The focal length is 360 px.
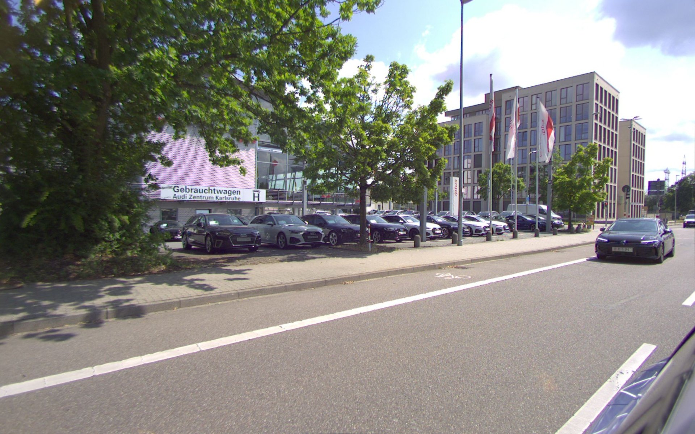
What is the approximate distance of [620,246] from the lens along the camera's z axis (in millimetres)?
12154

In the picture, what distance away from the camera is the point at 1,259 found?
7.36 m

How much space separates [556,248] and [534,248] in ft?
6.42

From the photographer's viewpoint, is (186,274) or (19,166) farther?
(19,166)

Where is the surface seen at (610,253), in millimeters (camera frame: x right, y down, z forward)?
(9146, 1330, 12279)

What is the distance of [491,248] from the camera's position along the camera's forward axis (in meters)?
14.2

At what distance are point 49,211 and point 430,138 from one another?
11.2m

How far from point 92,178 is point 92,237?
4.86ft

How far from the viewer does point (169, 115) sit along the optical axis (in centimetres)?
592

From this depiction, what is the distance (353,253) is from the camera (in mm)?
11693

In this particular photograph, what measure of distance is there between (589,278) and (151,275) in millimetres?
9968

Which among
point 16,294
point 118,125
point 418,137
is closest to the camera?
point 16,294

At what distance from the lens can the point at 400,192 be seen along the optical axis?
12682mm

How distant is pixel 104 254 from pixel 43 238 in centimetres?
118

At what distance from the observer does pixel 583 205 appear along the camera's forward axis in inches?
1083

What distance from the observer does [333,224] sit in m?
16.1

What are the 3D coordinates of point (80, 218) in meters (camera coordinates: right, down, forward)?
(-5.76, 0.11, 7.90)

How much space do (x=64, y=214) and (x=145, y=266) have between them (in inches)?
76.5

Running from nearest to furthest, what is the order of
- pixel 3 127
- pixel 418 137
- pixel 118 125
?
pixel 3 127
pixel 118 125
pixel 418 137

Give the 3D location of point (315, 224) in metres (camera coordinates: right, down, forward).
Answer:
(-1.13, 0.47, 15.07)

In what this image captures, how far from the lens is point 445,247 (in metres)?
14.0

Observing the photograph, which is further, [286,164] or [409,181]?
[286,164]

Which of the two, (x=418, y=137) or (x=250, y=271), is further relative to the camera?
(x=418, y=137)
